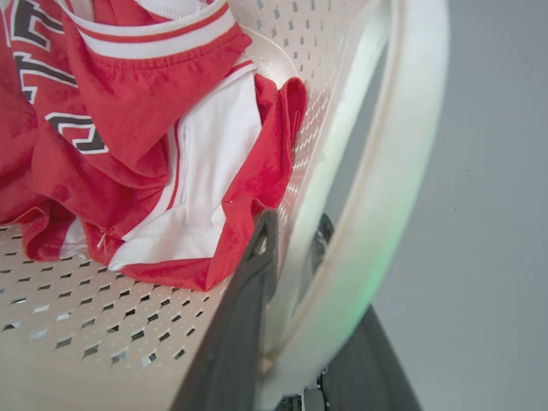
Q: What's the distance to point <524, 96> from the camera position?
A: It's 33.9 cm away.
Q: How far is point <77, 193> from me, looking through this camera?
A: About 17.4 cm from the camera.
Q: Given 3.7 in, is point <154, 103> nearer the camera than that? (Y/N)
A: N
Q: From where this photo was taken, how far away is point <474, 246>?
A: Roughly 31.7 cm from the viewpoint.
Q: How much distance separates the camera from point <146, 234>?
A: Close to 18.4 cm.
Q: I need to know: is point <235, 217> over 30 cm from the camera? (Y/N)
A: N
